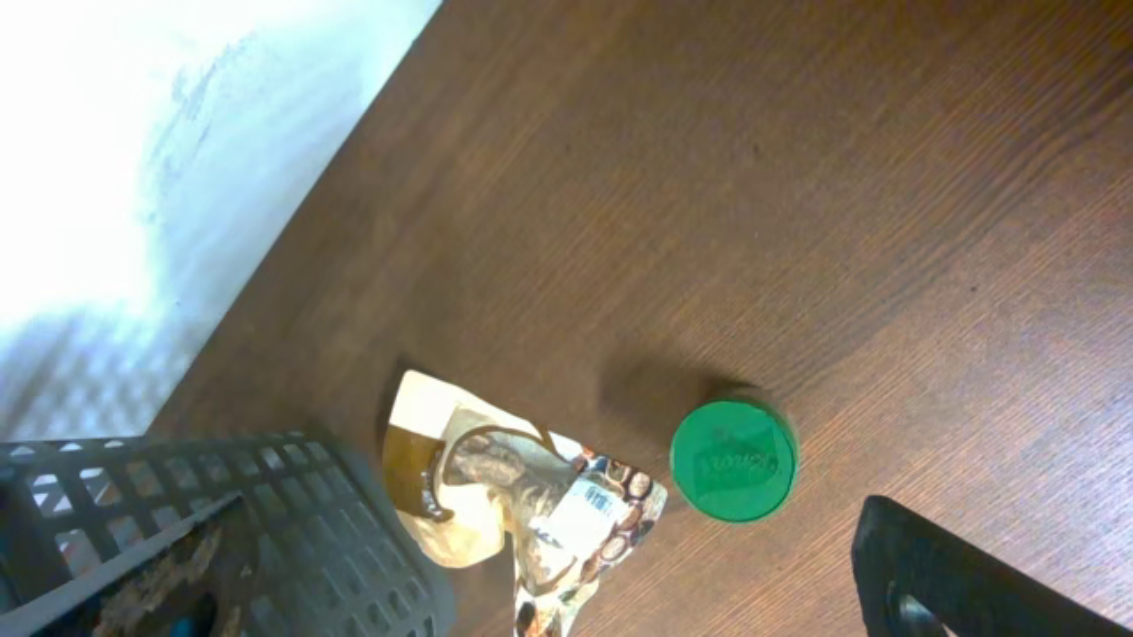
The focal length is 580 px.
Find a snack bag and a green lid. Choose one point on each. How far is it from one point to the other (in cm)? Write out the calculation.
Snack bag: at (489, 476), depth ≈ 41.8 cm
Green lid: at (733, 453), depth ≈ 30.6 cm
Difference in the image plane ≈ 15.1 cm
Depth difference = 41.8 - 30.6 = 11.2 cm
Total distance = √(difference in the image plane² + depth difference²) = √(15.1² + 11.2²) = 18.8 cm
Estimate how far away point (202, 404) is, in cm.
58.1
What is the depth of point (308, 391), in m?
0.527
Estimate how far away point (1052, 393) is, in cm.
31.9
